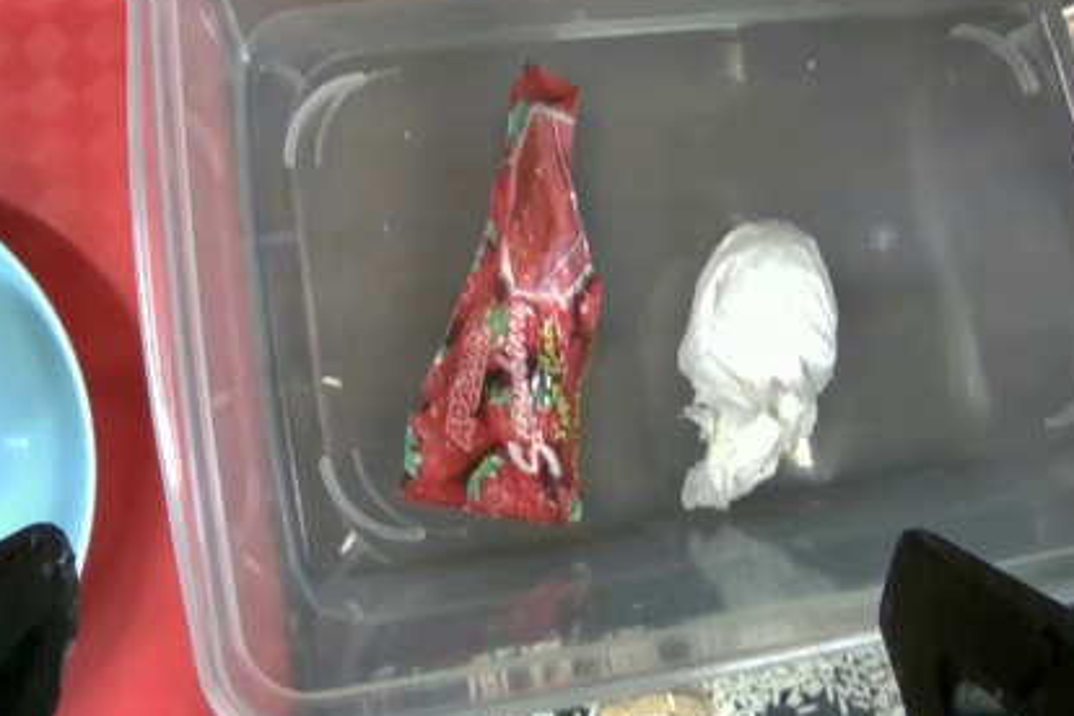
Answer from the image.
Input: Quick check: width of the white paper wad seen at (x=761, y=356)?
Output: To fit around the white paper wad seen at (x=761, y=356), the fingers should spread 44 mm.
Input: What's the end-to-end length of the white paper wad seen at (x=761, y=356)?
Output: The actual length of the white paper wad seen at (x=761, y=356) is close to 78 mm.
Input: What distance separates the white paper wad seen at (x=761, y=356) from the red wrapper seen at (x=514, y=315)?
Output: The distance from the white paper wad seen at (x=761, y=356) to the red wrapper seen at (x=514, y=315) is 72 mm.
